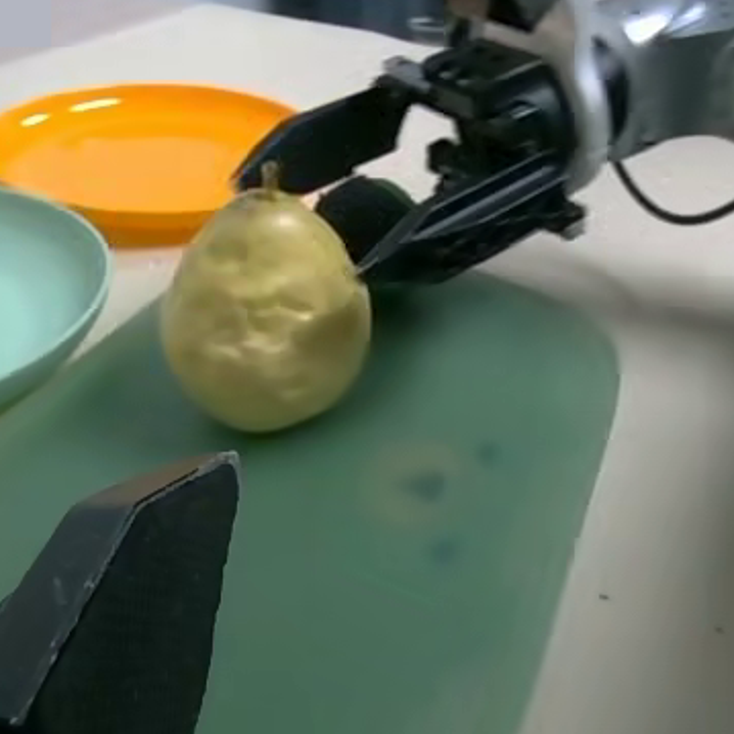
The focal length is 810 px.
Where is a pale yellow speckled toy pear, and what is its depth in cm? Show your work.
Pixel: (264, 305)
Edge pixels: (193, 241), (340, 398)
Size in pixels = sqrt((340 - 193)^2 + (398 - 241)^2) = 215 px
True size: about 7.2 cm
Depth = focal length * true size / size in pixels = 810 * 7.2 / 215 = 27.1 cm
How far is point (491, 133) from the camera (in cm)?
30.0
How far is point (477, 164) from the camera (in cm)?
31.7
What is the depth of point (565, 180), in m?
0.305
